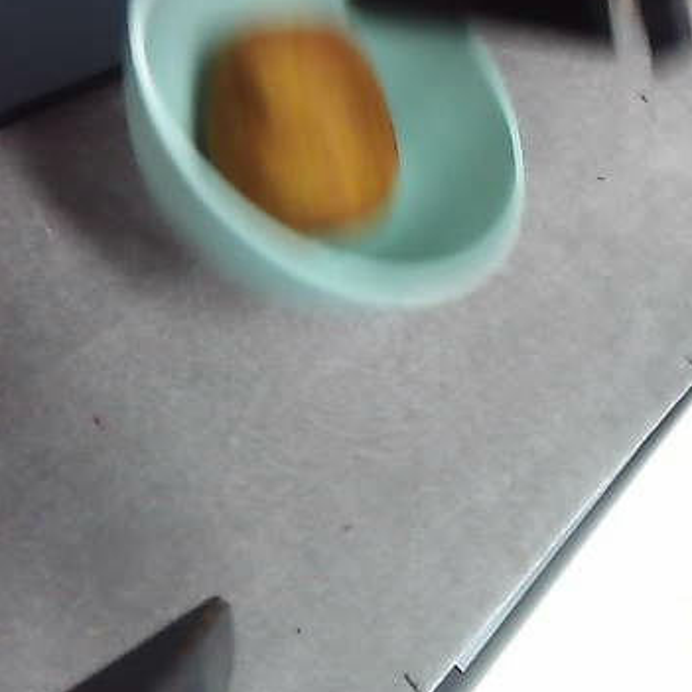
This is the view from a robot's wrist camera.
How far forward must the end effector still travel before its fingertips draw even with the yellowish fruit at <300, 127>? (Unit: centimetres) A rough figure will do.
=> 21 centimetres forward.
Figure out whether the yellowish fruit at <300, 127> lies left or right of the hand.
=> From what I can see, left.
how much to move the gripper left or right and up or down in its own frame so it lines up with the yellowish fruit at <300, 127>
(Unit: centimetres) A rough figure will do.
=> Shift 6 centimetres left and 5 centimetres up.
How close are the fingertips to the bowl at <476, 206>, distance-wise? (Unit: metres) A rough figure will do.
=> It's 0.23 metres.
